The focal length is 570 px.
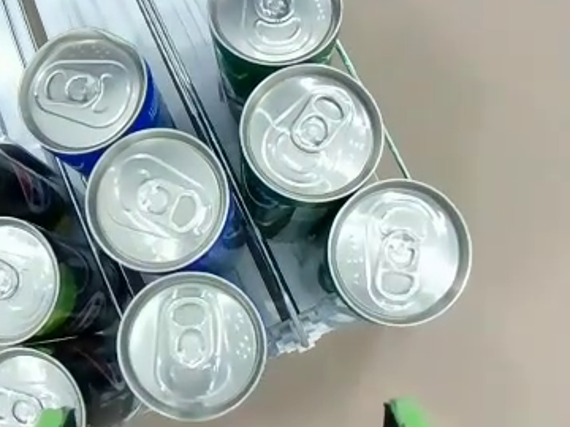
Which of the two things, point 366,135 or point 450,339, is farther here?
point 450,339

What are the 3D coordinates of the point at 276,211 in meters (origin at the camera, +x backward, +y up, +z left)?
(-0.242, 0.001, 0.004)

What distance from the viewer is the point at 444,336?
33.4cm

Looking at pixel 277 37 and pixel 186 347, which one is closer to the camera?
pixel 186 347

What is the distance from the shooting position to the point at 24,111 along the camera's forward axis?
201 mm

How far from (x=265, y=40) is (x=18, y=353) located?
6.11 inches

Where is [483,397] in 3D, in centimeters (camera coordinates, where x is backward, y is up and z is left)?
(-32.9, -11.3, -12.6)

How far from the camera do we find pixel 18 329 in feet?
0.67

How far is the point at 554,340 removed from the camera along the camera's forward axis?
33.6cm

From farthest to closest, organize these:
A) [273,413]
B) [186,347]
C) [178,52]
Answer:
[178,52]
[273,413]
[186,347]

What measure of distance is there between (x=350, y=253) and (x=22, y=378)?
13.5 cm

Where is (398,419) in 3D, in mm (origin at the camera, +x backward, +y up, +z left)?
(-124, -47, -27)

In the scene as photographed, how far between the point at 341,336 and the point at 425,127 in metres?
0.14

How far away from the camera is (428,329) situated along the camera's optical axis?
13.15 inches

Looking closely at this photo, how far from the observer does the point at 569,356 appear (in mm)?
335

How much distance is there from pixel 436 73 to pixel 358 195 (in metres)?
0.20

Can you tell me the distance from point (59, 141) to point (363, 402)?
9.05 inches

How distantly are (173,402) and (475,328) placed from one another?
216 mm

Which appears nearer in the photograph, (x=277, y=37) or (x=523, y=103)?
(x=277, y=37)

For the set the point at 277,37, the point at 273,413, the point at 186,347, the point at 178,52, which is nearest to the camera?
the point at 186,347

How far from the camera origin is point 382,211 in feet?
0.65

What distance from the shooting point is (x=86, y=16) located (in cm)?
35.1

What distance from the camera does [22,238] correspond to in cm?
20.9
